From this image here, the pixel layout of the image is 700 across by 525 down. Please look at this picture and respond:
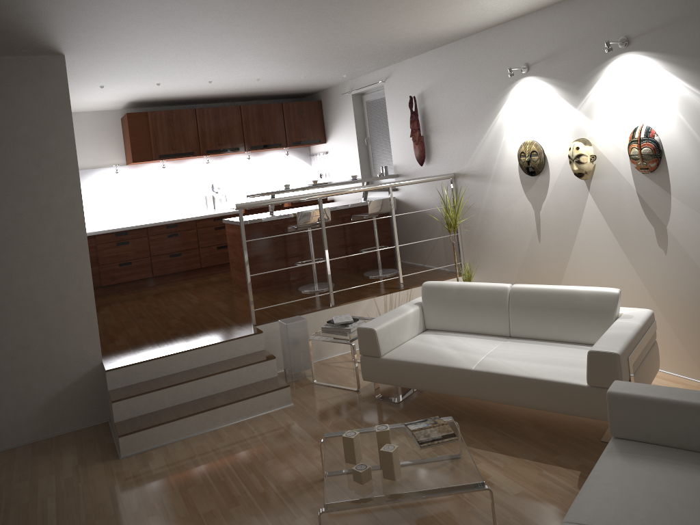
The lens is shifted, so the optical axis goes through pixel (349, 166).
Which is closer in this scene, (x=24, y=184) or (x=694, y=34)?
(x=694, y=34)

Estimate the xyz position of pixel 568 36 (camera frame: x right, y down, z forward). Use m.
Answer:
(1.71, -1.02, 4.68)

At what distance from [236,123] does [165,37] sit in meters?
3.86

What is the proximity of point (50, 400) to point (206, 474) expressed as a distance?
1.58 metres

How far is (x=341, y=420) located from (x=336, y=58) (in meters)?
3.47

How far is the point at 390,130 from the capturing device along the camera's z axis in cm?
717

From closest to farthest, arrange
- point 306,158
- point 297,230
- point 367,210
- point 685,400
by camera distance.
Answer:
point 685,400, point 297,230, point 367,210, point 306,158

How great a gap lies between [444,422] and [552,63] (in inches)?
117

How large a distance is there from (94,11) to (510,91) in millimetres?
3440

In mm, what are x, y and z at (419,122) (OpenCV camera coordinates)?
(763, -491, 6579)

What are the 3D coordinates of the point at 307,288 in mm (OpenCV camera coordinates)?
(-442, 1275, 6287)

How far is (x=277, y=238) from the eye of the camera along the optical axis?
21.7 feet

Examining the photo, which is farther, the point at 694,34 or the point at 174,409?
the point at 174,409

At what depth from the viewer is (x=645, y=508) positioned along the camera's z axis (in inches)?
84.2

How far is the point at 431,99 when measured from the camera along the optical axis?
6382mm

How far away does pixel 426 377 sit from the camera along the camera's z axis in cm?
392

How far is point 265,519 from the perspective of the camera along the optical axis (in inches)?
120

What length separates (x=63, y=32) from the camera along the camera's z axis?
12.7 feet

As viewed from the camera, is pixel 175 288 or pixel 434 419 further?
pixel 175 288

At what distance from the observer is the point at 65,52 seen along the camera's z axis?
14.6 feet

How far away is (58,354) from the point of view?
4431mm

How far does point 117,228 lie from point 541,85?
528 centimetres

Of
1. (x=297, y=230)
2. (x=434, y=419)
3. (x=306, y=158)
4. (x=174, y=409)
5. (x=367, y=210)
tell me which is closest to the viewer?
(x=434, y=419)
